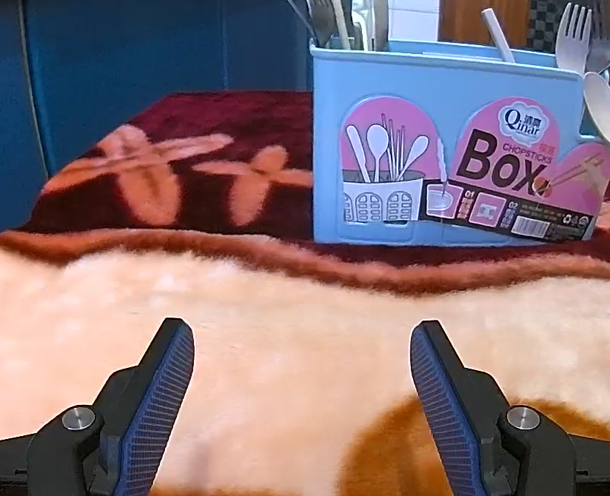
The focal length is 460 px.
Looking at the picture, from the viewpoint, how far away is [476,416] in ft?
0.260

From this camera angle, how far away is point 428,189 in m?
0.234

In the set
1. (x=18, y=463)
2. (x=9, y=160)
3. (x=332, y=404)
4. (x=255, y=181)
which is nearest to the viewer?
(x=18, y=463)

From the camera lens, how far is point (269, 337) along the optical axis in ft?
0.620

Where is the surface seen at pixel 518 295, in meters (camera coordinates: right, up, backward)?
(0.106, -0.025, -0.209)

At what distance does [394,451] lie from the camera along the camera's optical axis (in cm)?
14.4

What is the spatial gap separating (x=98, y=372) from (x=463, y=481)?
148mm

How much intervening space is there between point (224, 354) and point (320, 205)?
10.6 centimetres

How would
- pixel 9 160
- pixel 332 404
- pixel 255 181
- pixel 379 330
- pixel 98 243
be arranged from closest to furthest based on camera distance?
1. pixel 332 404
2. pixel 379 330
3. pixel 98 243
4. pixel 255 181
5. pixel 9 160

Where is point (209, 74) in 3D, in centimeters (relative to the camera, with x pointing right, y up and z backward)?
(-20.6, 37.1, -92.0)

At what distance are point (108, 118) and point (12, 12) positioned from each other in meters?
0.266

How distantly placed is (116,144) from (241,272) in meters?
0.228

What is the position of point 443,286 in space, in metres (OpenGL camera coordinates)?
(0.068, -0.020, -0.217)

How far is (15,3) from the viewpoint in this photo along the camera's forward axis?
0.494m

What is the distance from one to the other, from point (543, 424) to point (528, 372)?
10.9cm

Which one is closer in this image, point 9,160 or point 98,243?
point 98,243

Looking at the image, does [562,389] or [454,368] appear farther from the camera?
[562,389]

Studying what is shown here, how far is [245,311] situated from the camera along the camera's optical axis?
20.2 centimetres

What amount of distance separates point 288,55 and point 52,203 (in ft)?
3.283

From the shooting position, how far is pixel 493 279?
22.1 cm

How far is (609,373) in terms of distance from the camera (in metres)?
0.161

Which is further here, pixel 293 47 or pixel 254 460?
pixel 293 47

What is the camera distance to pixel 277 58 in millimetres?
1117
